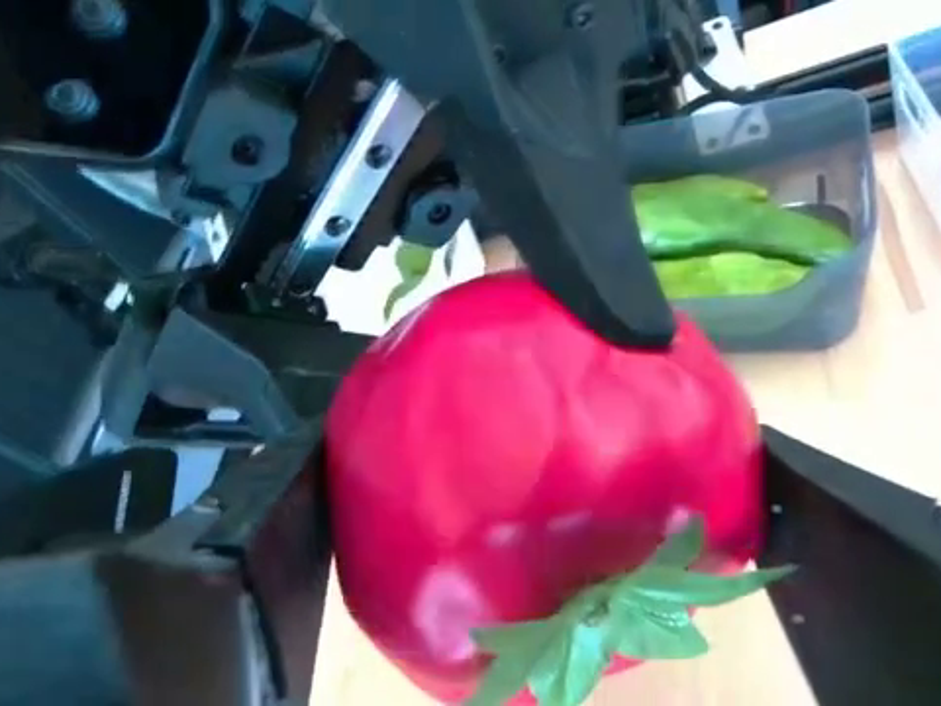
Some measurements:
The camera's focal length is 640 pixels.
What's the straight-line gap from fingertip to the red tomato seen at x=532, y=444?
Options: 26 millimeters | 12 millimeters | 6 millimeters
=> 26 millimeters
